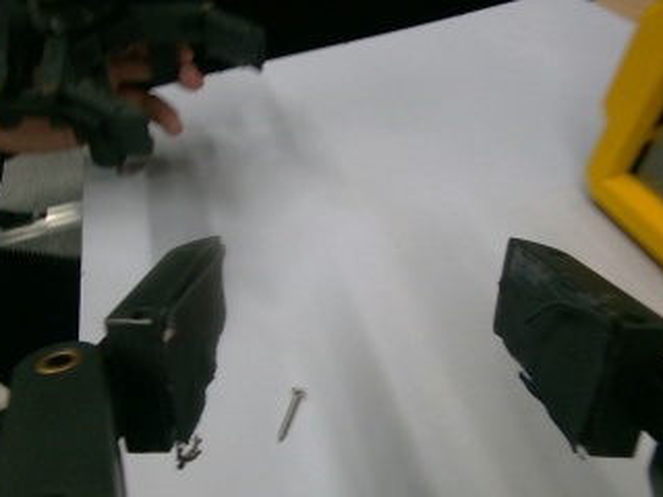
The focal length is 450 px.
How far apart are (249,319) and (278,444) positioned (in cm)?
6.9

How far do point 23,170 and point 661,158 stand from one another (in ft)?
5.884

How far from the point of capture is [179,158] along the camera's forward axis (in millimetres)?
342

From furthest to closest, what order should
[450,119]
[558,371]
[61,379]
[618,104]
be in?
1. [450,119]
2. [618,104]
3. [558,371]
4. [61,379]

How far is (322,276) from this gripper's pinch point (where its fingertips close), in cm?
15.1

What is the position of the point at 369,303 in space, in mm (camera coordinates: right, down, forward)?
(21, 30, 250)

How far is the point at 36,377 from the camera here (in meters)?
0.061

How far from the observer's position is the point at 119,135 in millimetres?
192

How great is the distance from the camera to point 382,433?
0.673 feet

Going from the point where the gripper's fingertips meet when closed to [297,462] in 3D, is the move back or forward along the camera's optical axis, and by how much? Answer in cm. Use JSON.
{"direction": "forward", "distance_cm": 8.7}

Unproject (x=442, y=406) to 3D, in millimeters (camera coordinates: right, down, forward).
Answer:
(51, 74, 211)

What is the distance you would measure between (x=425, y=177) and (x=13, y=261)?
313mm

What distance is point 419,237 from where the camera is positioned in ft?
0.909

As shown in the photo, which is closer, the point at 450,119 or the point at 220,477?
the point at 220,477

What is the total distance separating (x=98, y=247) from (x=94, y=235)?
1.3 cm

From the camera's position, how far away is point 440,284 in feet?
0.834

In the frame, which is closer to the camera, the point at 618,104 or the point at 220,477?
the point at 220,477

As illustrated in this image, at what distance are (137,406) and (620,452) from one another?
80mm

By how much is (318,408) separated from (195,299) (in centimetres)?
15.1

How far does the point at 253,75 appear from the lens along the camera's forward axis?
413mm

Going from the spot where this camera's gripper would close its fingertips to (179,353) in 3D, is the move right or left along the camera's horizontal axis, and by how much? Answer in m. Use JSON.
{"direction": "left", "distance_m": 0.030}

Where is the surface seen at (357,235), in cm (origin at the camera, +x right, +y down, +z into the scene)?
(1.6, -0.8, 28.2)

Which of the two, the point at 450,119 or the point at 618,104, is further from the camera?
the point at 450,119

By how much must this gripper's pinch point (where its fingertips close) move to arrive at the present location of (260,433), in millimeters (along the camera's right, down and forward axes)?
(-38, 80, 96)

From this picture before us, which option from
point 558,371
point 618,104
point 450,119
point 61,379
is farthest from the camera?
point 450,119

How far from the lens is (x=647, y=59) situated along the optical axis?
21.6 centimetres

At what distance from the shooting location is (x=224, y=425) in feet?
0.696
